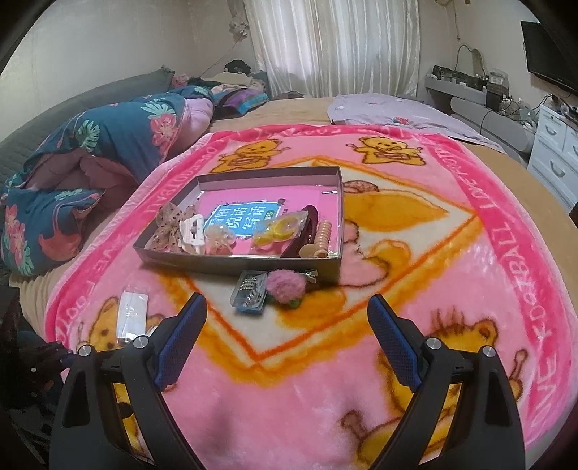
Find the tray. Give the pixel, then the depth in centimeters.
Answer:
(234, 264), 24.3 centimeters

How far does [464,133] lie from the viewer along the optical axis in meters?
0.60

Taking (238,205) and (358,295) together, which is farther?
(238,205)

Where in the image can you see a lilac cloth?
(397, 109)

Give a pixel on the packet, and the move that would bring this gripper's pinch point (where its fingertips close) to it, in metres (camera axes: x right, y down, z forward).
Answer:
(132, 318), offset (-0.189, 0.062, 0.079)

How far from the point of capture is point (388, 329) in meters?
0.09

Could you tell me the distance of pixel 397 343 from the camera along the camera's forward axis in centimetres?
7.6

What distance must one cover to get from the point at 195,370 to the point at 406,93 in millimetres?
3075

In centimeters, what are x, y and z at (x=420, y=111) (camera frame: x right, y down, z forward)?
(76.5, -72.1, 94.5)

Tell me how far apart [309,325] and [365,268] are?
0.322ft

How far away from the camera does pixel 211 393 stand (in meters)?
0.15

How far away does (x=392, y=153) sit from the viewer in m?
0.49

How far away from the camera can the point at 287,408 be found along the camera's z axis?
14.2 cm

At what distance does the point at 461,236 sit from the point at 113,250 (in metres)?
0.62

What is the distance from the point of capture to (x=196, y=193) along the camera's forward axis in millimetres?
443

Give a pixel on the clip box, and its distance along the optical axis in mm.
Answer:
(249, 295), 220 mm

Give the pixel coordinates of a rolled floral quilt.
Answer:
(90, 152)

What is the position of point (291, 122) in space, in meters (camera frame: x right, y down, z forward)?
(0.020, -0.496, 0.864)

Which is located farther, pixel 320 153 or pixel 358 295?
pixel 320 153

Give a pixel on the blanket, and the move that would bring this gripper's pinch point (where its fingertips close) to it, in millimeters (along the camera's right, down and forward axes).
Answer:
(451,289), offset (189, 24, 69)

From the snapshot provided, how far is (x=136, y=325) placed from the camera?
203 mm

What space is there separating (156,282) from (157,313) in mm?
58

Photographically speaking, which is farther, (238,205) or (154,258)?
(238,205)
